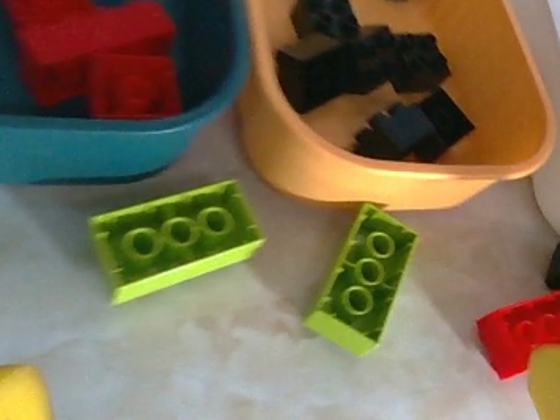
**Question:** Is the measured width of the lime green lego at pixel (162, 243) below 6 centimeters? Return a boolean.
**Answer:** True

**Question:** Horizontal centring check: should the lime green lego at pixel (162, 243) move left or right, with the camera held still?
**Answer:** right

